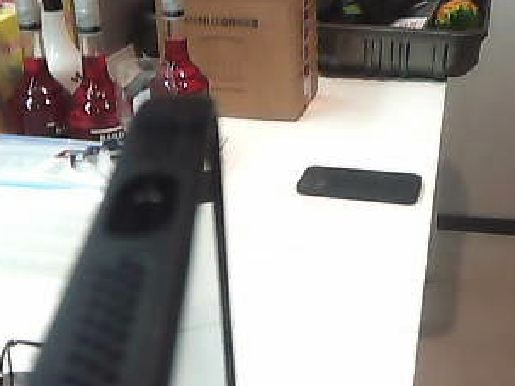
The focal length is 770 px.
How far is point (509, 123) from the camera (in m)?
2.21
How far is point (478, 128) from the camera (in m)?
2.24
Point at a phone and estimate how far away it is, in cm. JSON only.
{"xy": [337, 182], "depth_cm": 105.3}
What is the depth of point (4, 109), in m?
1.09
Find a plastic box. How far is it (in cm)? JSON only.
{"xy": [356, 50], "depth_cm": 147.8}
